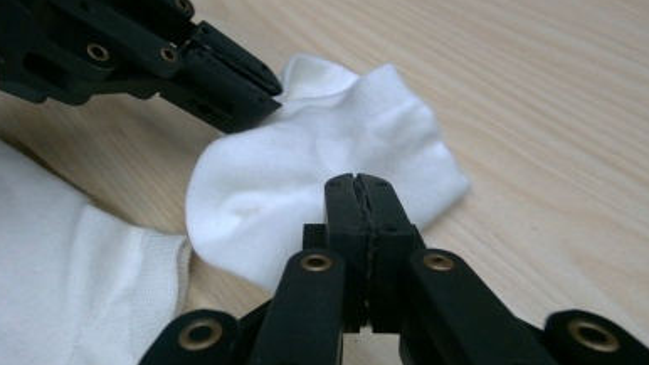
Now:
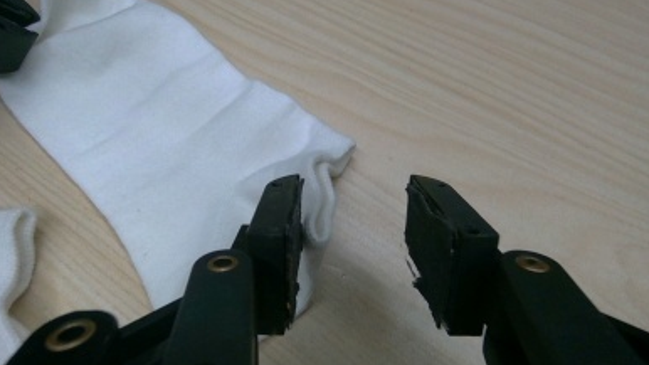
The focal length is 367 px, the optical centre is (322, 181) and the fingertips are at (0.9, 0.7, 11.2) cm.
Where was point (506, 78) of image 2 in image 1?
out of view
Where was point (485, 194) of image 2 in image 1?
[642, 283]
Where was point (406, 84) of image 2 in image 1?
[550, 148]
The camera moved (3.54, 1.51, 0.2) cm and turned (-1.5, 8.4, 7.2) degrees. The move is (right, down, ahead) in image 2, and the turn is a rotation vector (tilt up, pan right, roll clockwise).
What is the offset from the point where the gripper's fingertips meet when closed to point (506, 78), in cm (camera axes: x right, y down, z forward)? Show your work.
In image 1: out of view, so can't triangulate
Depth by eye ≈ 18.2 cm
Right of the camera = (x - centre x) × depth / focal length = (506 - 322) × 18.2 / 367 = 9.1 cm
Down from the camera = (y - centre y) × depth / focal length = (78 - 181) × 18.2 / 367 = -5.1 cm
Offset = (right, down, depth) - fingertips = (9.1, -5.1, 18.2) - (0.9, 0.7, 11.2) = (8.2, -5.8, 7.0) cm
Between the fingers? no
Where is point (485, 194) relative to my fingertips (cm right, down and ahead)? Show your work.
In image 1: (642, 283)
Lens distortion: small
Corrected for the turn = (642, 283) rotated by (1.5, -8.4, -7.2) degrees = (564, 229)
Disparity in x = 564 - 485 = 79 px
Pixels from centre = 564 - 322 = 242 px
Depth = (focal length × move right - pixels from centre × move ahead) / disparity = (367 × 3.54 - 242 × 0.2) / 79 = (1299.18 - 48.4) / 79 = 1250.78 / 79 = 15.8 cm
Right of the camera = (x - centre x) × depth / focal length = (485 - 322) × 15.8 / 367 = 7.0 cm
Down from the camera = (y - centre y) × depth / focal length = (194 - 181) × 15.8 / 367 = 0.6 cm
Offset = (right, down, depth) - fingertips = (7.0, 0.6, 15.8) - (0.9, 0.7, 11.2) = (6.1, -0.1, 4.6) cm
Between the fingers? no
